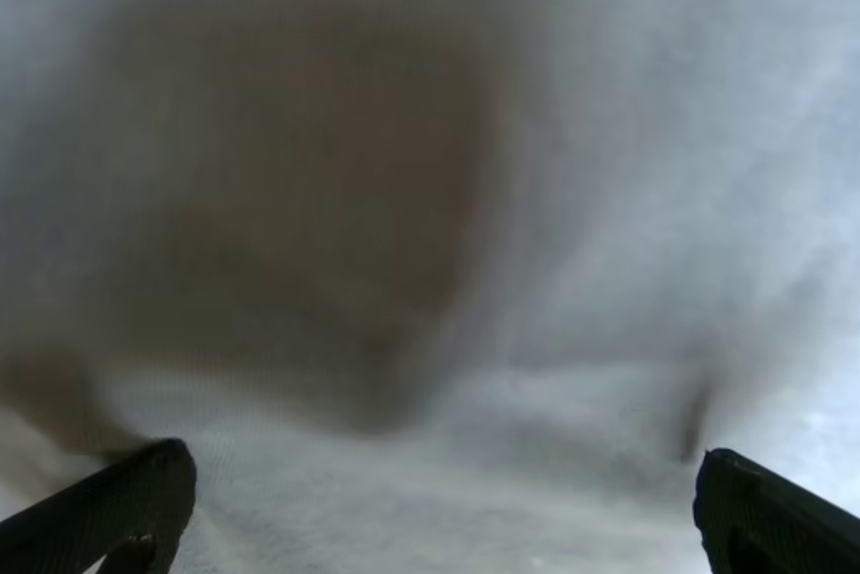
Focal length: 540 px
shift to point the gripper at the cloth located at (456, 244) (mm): right 2, up 42
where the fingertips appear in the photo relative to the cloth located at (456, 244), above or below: below
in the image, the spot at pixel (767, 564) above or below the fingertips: below
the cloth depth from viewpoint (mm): 80
